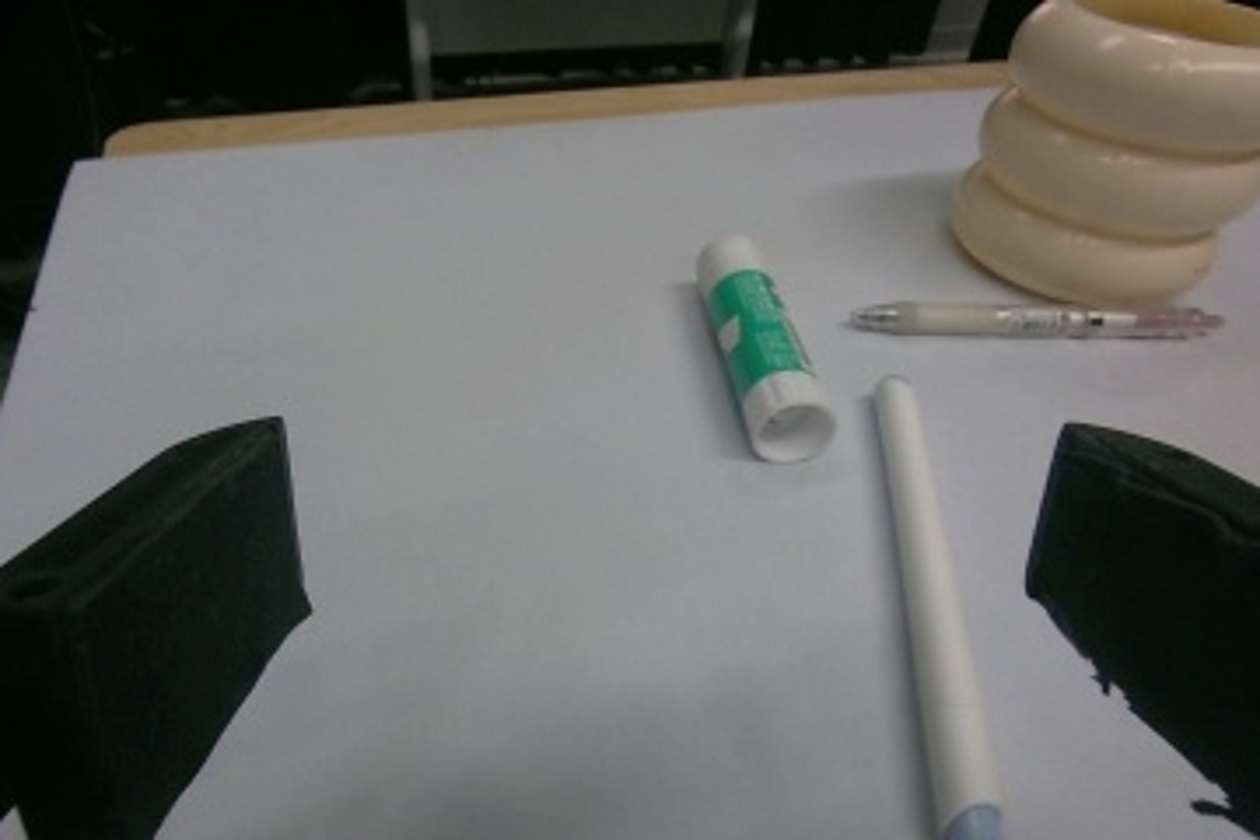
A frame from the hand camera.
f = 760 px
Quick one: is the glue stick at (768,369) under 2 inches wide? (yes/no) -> yes
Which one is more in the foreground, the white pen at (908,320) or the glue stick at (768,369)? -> glue stick
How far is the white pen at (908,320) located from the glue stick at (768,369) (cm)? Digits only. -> 8.7
